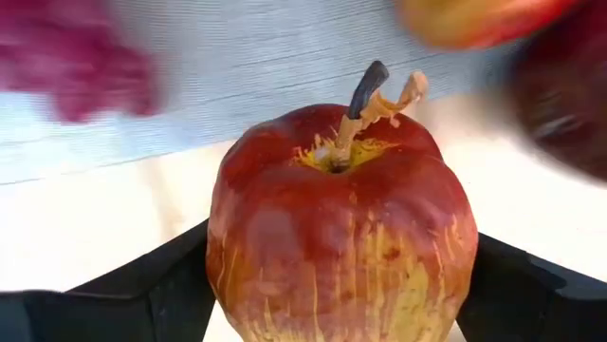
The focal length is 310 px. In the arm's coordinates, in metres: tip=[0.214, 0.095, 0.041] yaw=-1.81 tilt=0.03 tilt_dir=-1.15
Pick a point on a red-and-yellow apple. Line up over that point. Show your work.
Red-and-yellow apple: pixel (342, 218)
Going straight down, the gripper lands at: (332, 225)
Gap right in the image: about -0.004 m
Gap up in the image: about 0.024 m
Image right, in the arm's axes = (cos(yaw), sin(yaw)) = (cos(-1.81), sin(-1.81)) = (-0.237, -0.972)
Image up, in the arm's axes = (-sin(yaw), cos(yaw)) = (0.972, -0.237)
Move = gap right * image right + gap up * image up = -0.004 * (-0.237, -0.972) + 0.024 * (0.972, -0.237) = (0.024, -0.002) m
New position = tip + move = (0.214, 0.095) + (0.024, -0.002) = (0.238, 0.093) m
Distance to move = sqrt(0.024^2 + (-0.002)^2) = 0.024 m
Already lined up (within 0.02 m)? 0.024 >= 0.02, so no
